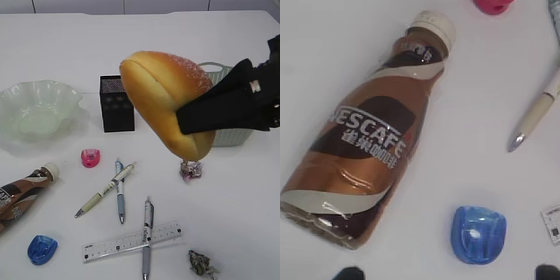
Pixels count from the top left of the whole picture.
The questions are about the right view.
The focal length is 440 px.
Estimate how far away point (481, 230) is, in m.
0.305
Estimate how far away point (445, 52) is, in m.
0.301
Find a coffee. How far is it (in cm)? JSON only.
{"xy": [370, 152], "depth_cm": 25.1}
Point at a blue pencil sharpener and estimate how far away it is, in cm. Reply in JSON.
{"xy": [479, 235], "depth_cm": 30.5}
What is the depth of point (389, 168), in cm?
25.7
